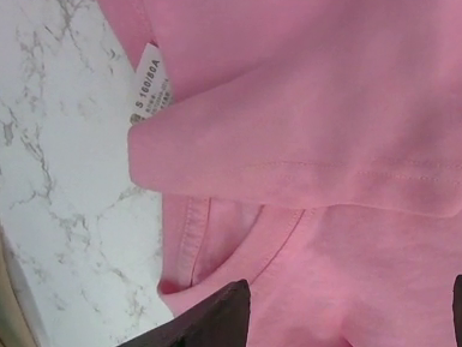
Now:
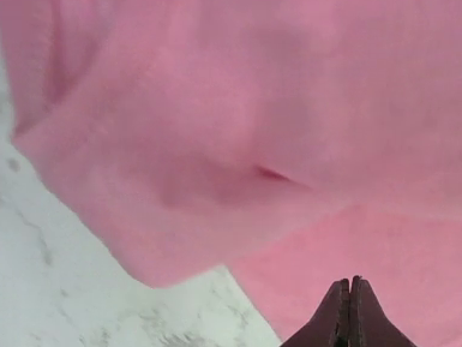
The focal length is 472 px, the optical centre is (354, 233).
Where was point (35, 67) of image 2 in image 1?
[187, 247]
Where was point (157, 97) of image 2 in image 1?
[274, 279]
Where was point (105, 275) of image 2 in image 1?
out of view
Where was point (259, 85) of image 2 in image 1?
[355, 284]
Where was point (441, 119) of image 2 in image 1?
out of view
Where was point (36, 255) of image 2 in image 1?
out of view
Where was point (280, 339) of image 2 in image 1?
out of view
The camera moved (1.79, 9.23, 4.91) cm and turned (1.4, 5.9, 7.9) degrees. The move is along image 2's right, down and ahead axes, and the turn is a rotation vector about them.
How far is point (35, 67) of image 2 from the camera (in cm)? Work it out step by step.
Same point in image 1: (187, 247)
Lens distortion: too large to triangulate
Depth by eye ≈ 18.5 cm
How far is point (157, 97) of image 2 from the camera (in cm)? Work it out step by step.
Same point in image 1: (274, 279)
Lens distortion: small
Without the rotation = (274, 279) rotated by (-1.4, -5.9, -7.9) degrees = (231, 306)
Parallax in y = 306 - 97 = 209 px
Pixels from centre = 306 - 233 = 73 px
Depth = (focal length · move down - pixels from centre · move ahead) / parallax = (472 · 9.23 - 73 · 4.91) / 209 = (4356.56 - 358.43) / 209 = 3998.13 / 209 = 19.1 cm
